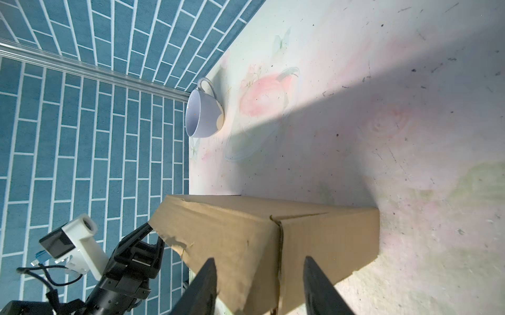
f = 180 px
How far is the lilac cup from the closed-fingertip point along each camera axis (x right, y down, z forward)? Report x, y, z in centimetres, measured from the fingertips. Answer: [-13.0, -16.5, 35.2]
